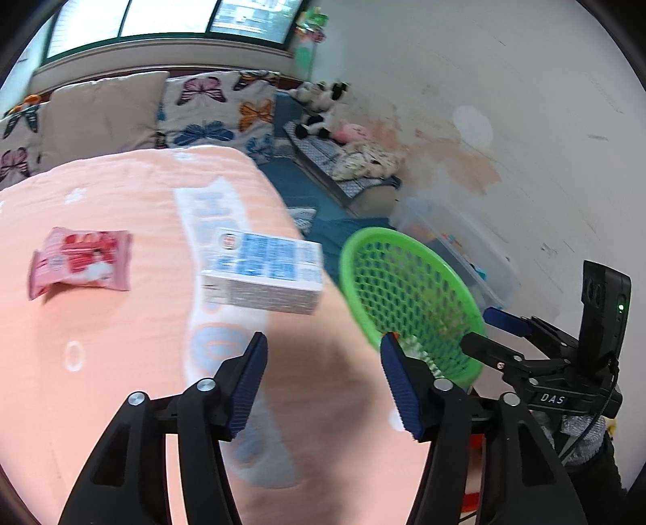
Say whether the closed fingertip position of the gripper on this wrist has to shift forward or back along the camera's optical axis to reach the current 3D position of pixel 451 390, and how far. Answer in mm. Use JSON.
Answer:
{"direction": "back", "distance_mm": 61}

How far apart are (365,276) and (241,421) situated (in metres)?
0.394

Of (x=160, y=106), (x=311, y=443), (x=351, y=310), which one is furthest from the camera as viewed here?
(x=160, y=106)

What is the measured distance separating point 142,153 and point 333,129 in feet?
3.141

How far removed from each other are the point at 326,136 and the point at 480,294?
3.204ft

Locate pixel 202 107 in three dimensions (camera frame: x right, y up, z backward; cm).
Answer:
(-49.3, 69.3, -77.1)

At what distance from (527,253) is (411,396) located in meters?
0.920

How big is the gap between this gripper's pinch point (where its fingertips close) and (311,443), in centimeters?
10.2

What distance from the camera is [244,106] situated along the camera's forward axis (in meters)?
0.882

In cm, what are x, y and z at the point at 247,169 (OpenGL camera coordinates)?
(-13.3, 18.8, -40.3)

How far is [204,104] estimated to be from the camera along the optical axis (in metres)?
0.770

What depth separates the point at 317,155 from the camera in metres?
1.087

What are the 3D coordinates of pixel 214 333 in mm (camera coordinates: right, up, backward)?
(-93, -51, -197)

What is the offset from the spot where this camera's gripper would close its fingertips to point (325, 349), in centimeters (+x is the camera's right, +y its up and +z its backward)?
(0.4, -3.4, -9.4)

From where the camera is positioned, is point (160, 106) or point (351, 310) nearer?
point (351, 310)

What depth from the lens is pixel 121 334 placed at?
157mm

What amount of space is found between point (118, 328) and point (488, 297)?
743 millimetres

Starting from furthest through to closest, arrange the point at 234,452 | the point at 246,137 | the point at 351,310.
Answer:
the point at 246,137 → the point at 351,310 → the point at 234,452

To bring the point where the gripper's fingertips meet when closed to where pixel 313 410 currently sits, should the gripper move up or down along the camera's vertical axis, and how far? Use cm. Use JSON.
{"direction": "down", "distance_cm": 7.6}

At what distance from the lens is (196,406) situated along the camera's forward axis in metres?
0.062

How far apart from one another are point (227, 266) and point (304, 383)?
11.8cm

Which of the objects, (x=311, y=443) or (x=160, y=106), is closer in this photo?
(x=311, y=443)

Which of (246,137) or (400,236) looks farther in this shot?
(246,137)

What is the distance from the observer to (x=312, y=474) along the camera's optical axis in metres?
0.143

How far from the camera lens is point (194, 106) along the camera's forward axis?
2.450 feet

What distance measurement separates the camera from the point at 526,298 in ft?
2.252

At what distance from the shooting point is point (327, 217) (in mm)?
954
